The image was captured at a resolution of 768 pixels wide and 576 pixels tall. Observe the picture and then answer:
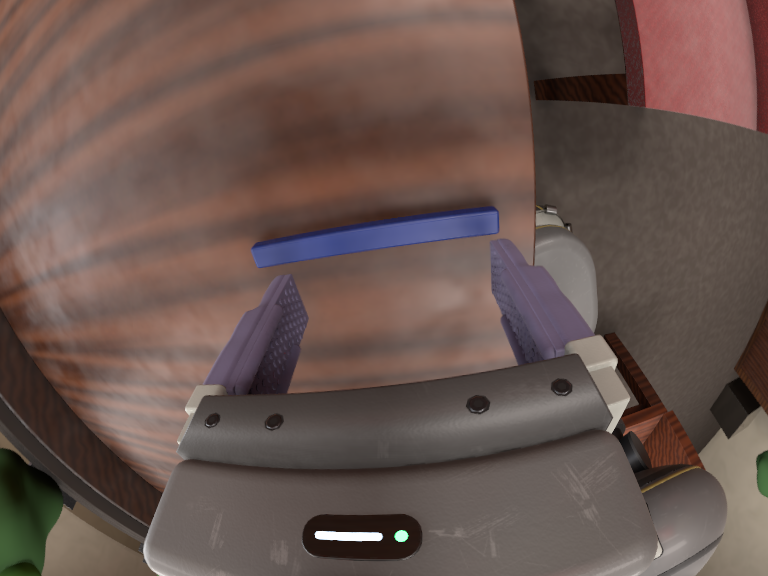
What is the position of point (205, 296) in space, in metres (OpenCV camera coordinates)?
(-0.126, 0.006, 0.203)

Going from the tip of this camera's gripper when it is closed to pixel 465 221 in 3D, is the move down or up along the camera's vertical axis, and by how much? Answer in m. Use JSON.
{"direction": "up", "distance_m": 0.032}

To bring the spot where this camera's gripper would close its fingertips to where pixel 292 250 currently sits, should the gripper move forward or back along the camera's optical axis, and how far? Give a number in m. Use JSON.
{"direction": "forward", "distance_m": 0.019}

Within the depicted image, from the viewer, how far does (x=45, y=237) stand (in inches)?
6.93

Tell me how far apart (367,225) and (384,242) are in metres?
0.013

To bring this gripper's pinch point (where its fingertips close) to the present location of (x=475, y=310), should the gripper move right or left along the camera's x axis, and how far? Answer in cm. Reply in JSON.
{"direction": "right", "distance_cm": 5.5}

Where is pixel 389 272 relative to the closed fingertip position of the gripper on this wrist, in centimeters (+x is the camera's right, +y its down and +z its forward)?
(-0.1, -0.6, 3.6)

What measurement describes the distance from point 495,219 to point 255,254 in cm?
13.4

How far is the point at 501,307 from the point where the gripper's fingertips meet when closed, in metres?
0.052

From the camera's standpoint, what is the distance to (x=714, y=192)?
805 mm

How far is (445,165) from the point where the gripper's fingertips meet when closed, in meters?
0.066

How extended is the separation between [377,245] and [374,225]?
0.036 feet

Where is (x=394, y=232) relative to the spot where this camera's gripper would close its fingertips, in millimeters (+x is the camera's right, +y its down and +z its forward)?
(1, -26, 12)

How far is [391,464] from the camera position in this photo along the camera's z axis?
0.052 meters

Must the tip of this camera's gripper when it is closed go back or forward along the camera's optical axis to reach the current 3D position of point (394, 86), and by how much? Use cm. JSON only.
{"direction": "back", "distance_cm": 1.8}

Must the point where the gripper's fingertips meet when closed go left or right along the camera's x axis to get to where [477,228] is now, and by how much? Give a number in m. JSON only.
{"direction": "right", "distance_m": 0.045}

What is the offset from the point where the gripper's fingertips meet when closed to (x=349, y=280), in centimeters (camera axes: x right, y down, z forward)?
(-2.5, -0.2, 4.0)

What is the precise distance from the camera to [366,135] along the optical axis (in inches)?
5.85

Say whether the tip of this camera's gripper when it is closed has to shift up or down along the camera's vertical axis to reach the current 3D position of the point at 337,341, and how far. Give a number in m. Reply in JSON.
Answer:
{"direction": "down", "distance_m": 0.040}

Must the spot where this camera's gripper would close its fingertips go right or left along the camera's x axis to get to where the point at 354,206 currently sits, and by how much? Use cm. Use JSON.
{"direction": "left", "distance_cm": 2.0}
